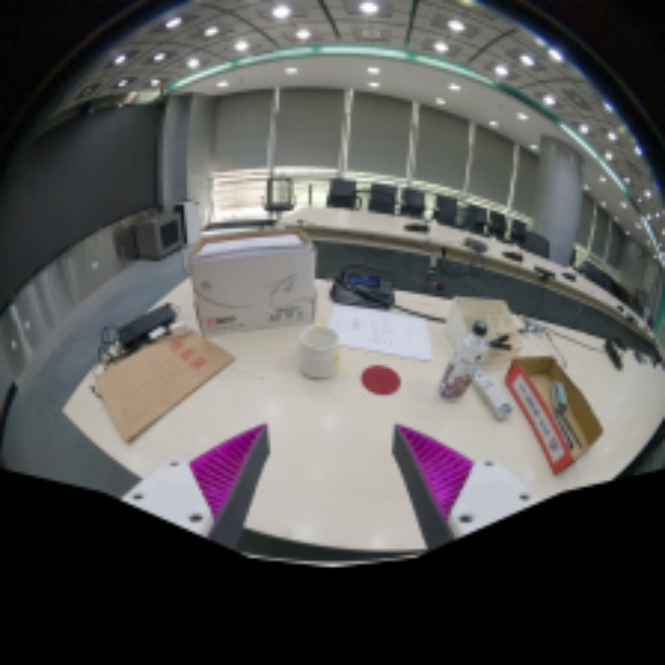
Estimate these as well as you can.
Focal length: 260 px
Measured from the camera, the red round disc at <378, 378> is 58.0 cm away.
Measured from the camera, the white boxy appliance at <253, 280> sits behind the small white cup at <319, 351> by 8.0 cm.
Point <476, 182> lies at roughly 432.9 cm from the camera.
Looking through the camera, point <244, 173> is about 428.4 cm away.
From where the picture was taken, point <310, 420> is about 47.3 cm away.
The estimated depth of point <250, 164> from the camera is 418.9 cm.
